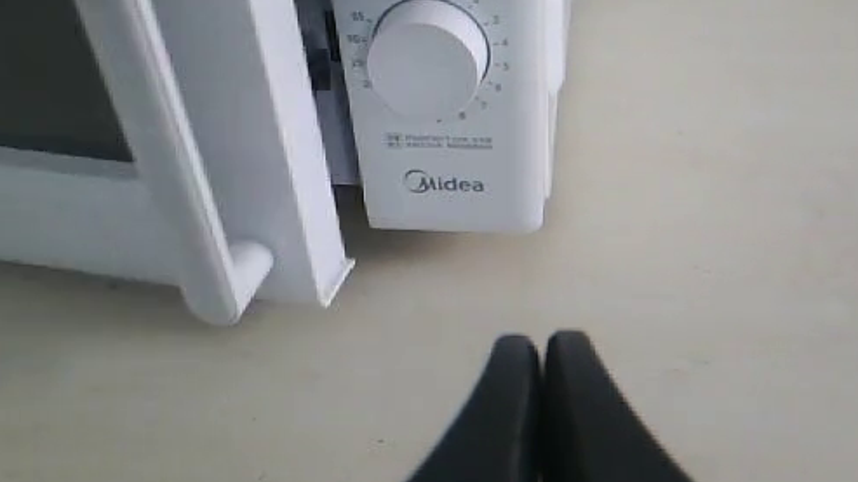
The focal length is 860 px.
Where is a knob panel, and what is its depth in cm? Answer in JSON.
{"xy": [429, 63], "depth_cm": 32.3}
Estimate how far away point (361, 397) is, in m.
0.34
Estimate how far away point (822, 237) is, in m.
0.41
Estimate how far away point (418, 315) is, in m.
0.37
